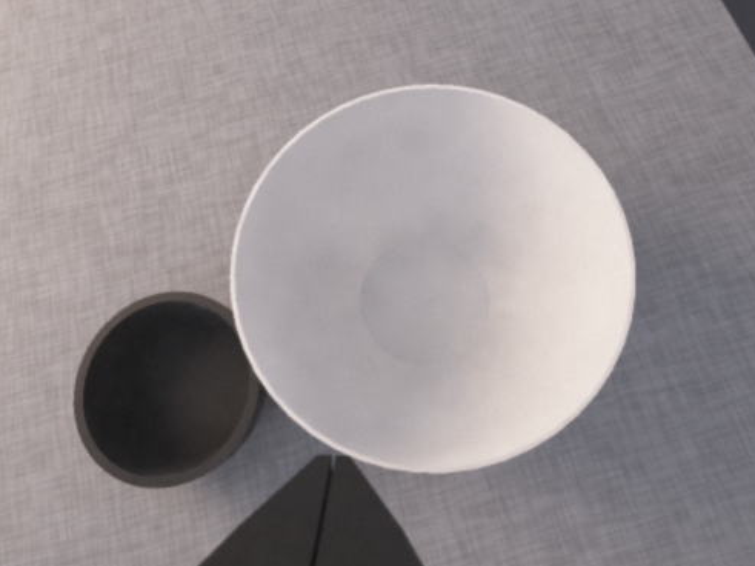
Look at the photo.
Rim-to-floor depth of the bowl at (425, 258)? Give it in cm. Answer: 5.6cm.
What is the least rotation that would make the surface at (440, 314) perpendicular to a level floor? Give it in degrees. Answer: 90 deg.
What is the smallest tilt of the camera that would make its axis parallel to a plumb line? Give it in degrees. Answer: 15 deg.
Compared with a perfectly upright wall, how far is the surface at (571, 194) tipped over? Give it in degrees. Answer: 11 deg.
